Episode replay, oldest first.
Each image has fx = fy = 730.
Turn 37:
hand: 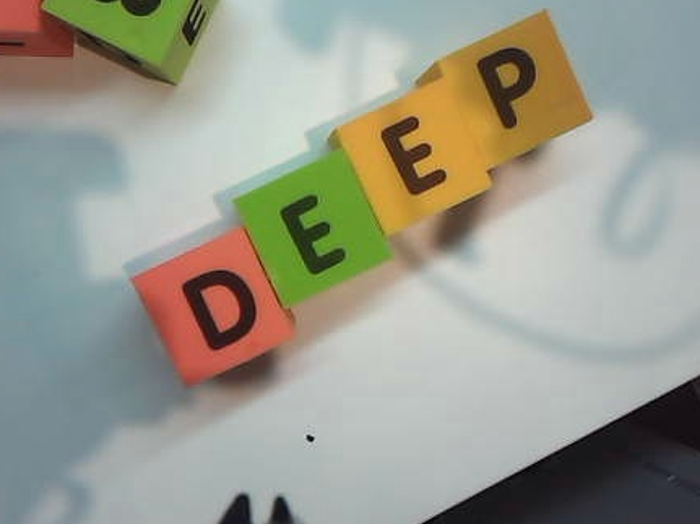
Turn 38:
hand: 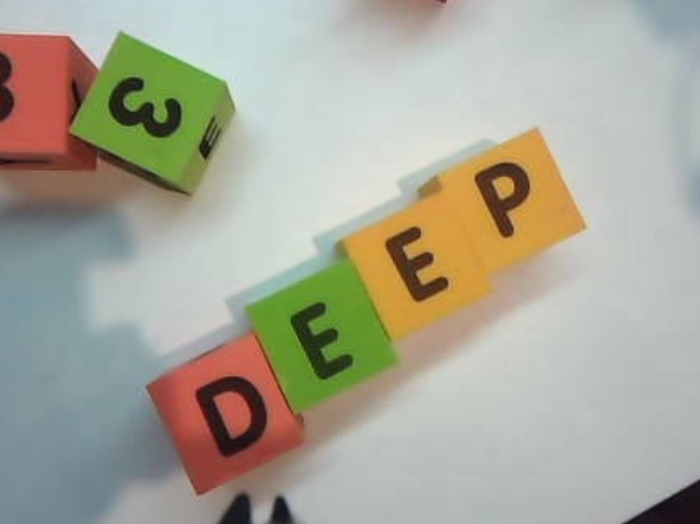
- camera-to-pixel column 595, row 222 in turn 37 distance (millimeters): 362
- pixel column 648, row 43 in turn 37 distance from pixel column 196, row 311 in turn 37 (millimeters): 249
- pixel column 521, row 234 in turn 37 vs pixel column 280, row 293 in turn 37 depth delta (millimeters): 58
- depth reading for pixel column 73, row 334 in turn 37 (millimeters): 345
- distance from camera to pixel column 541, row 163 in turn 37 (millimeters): 358
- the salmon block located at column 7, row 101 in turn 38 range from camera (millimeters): 306
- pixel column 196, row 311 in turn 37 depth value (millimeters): 299
